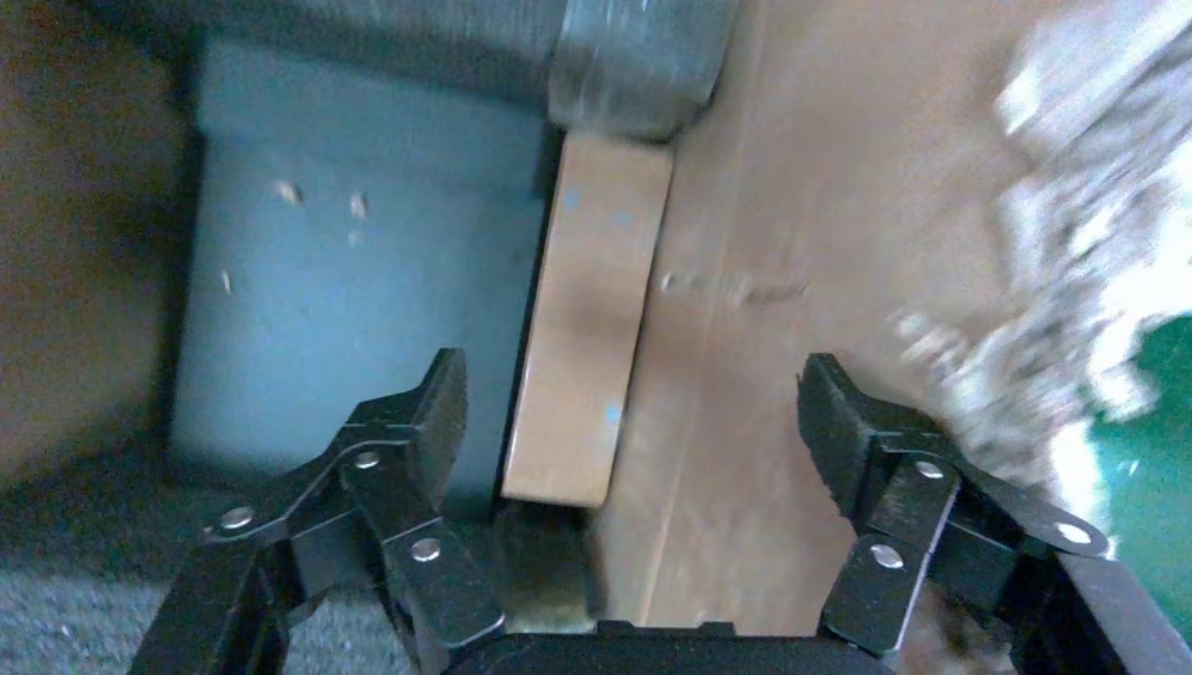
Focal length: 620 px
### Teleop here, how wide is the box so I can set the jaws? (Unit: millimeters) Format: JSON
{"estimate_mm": 51}

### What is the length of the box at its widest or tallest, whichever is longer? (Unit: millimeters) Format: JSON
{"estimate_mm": 176}

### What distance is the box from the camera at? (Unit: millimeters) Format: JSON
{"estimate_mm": 292}

